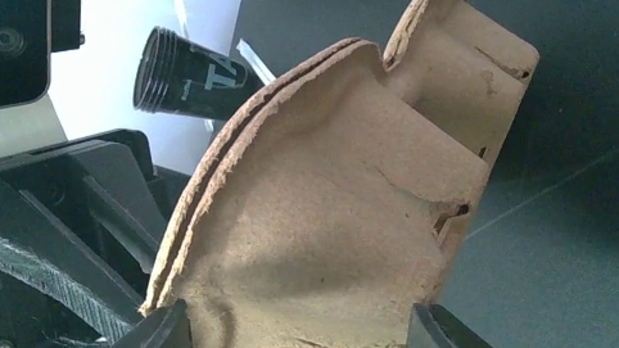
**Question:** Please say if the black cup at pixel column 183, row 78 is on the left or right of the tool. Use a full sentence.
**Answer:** To grasp the black cup at pixel column 183, row 78, the jaws have to slide left.

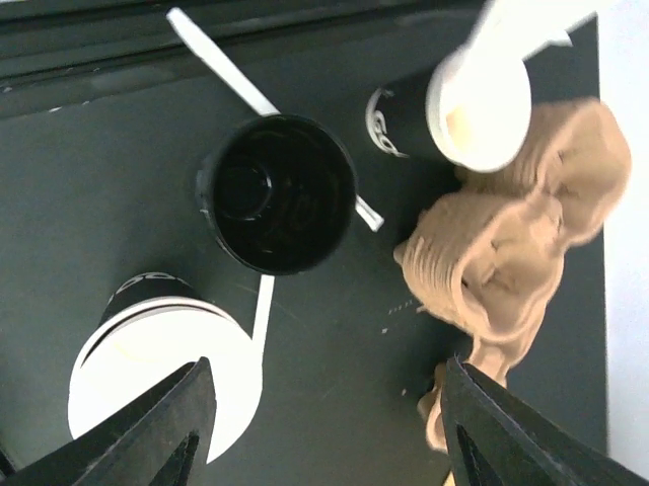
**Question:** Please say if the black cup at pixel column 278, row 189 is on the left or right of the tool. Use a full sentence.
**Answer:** To grasp the black cup at pixel column 278, row 189, the jaws have to slide left.

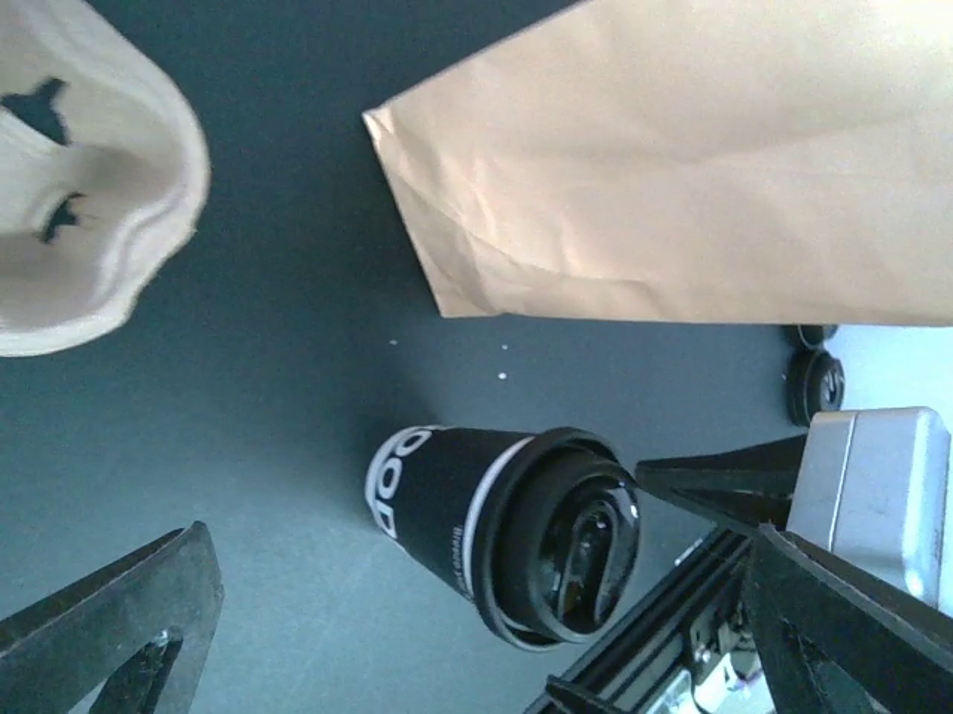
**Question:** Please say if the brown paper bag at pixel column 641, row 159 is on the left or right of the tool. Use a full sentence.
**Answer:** To grasp the brown paper bag, the jaws have to slide right.

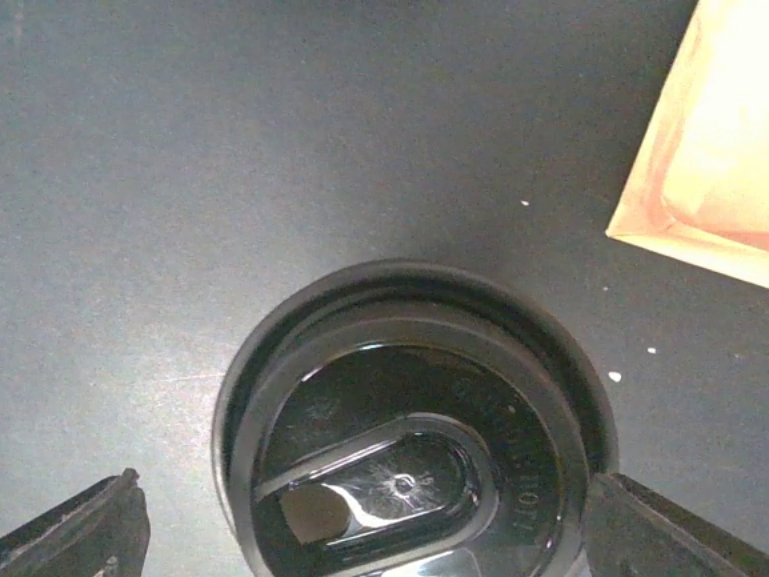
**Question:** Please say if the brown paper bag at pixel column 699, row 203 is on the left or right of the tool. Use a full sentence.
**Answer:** To grasp the brown paper bag, the jaws have to slide right.

